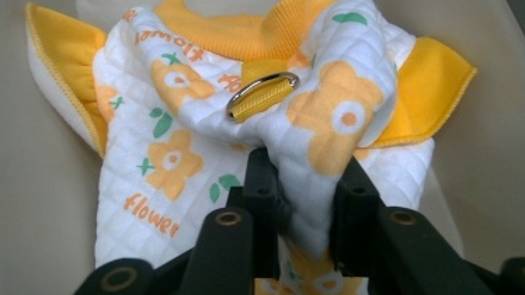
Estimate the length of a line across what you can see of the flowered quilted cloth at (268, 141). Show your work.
Physical span ≈ 15.7 cm
Opposite edges: (94, 82), (419, 193)
Span in the image = √((419 − 94)² + (193 − 82)²) = 343 px
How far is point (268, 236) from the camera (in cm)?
7.7
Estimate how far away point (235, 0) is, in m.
0.195
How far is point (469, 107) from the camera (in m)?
0.134
